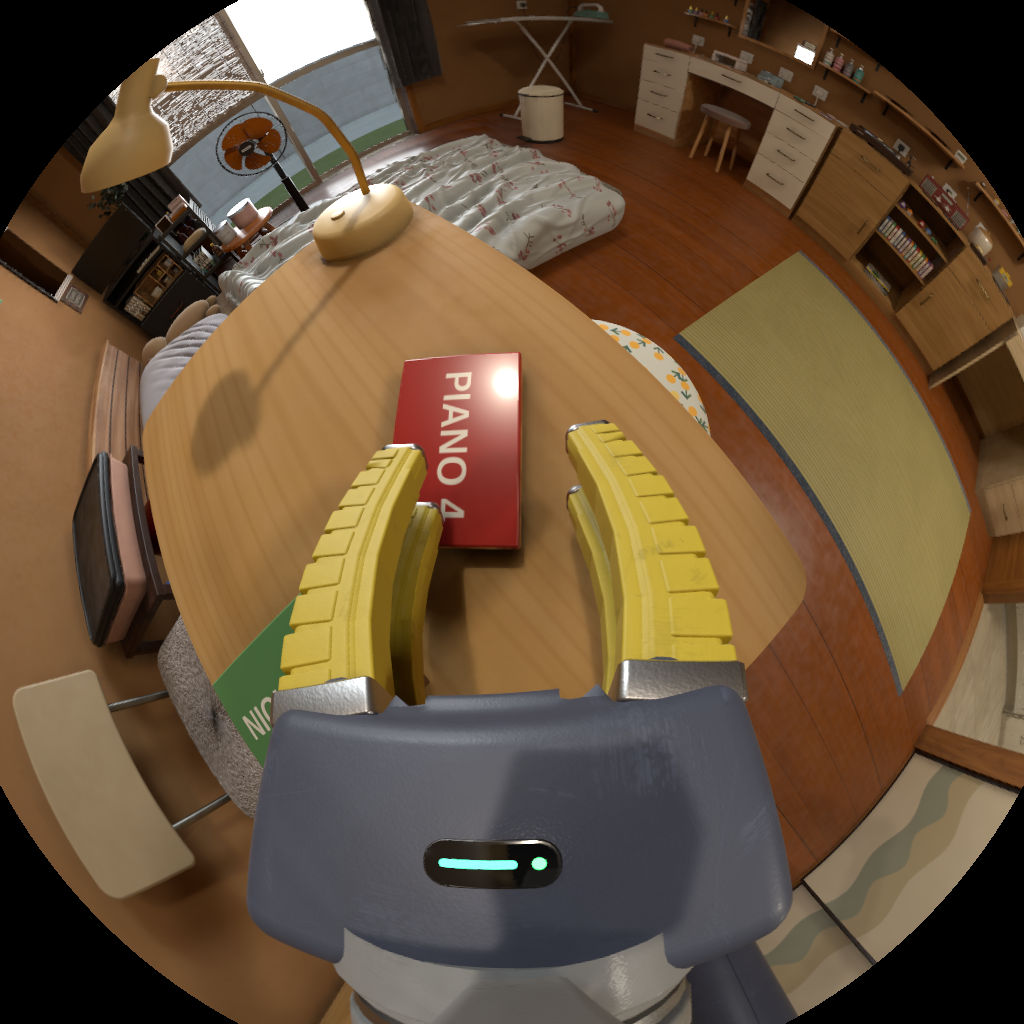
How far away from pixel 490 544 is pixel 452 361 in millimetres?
106

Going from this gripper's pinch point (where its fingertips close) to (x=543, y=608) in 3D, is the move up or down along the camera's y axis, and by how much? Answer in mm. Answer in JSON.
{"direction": "down", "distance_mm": 62}

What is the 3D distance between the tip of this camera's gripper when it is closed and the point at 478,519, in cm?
3.0

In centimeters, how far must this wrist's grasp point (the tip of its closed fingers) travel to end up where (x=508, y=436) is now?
3.9

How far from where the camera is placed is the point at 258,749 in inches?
4.95

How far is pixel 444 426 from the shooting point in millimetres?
179

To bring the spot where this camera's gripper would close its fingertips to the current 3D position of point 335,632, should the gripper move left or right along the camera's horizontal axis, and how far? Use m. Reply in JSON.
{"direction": "left", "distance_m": 0.035}

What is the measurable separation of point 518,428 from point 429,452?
48mm

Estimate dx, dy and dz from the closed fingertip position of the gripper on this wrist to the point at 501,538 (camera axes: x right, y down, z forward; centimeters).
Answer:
(0.0, 2.5, 2.1)

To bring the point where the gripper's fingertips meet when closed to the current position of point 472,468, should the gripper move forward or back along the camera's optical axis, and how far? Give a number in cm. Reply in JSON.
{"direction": "forward", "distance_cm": 2.8}

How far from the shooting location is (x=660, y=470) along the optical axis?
18.3 cm

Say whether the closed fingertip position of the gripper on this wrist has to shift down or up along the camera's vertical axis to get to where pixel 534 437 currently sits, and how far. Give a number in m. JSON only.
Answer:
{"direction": "up", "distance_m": 0.030}

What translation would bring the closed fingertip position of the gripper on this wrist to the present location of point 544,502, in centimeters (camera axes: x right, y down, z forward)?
(2.2, 0.7, 3.9)

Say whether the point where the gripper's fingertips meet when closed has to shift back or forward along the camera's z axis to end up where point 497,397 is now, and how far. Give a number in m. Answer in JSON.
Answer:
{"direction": "forward", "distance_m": 0.033}

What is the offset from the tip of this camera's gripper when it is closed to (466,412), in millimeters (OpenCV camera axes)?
(-19, -41, 33)

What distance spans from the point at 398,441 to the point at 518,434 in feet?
0.21

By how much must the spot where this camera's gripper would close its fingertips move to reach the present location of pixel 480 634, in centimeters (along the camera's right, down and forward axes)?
(-1.2, 7.7, 3.1)

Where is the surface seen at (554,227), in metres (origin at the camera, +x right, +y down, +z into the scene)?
(0.133, -0.893, 0.839)

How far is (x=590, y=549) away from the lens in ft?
0.41

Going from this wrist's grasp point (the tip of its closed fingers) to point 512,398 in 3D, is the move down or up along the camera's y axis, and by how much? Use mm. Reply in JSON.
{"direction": "up", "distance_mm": 48}
